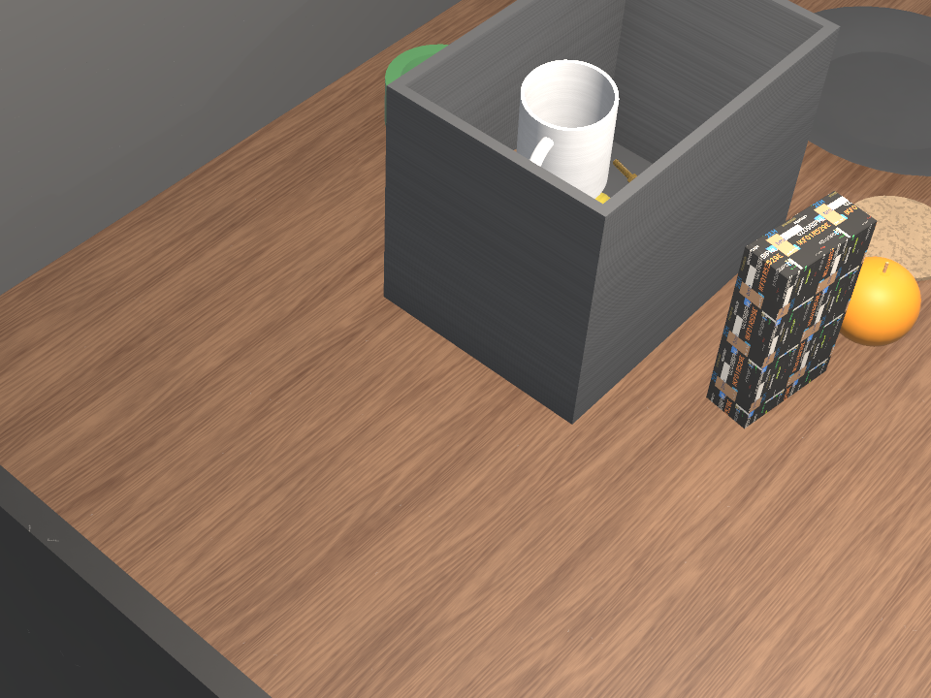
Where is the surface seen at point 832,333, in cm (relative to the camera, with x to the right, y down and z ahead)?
(28.7, -1.2, 119.3)

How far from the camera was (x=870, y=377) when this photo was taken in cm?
123.4

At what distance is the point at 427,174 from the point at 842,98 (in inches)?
20.86

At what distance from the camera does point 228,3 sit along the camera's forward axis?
5.092ft

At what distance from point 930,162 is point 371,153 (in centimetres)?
51.2

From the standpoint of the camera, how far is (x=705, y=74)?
129.0cm

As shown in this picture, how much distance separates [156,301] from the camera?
125.1 centimetres

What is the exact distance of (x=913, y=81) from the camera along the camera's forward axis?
4.899 ft

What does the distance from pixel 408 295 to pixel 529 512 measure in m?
0.22

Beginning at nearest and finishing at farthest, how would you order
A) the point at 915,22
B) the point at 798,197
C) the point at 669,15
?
1. the point at 669,15
2. the point at 798,197
3. the point at 915,22

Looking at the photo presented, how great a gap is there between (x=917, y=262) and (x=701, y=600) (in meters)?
0.41

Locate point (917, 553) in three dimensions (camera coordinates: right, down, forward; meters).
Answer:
(0.332, 0.150, 1.120)

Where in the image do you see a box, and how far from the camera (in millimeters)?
[788, 307], 1100 millimeters

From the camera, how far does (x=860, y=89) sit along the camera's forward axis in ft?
4.86

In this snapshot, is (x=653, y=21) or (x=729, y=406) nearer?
(x=729, y=406)

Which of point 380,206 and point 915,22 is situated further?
point 915,22

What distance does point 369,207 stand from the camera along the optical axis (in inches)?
52.71

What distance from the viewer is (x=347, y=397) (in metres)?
1.19
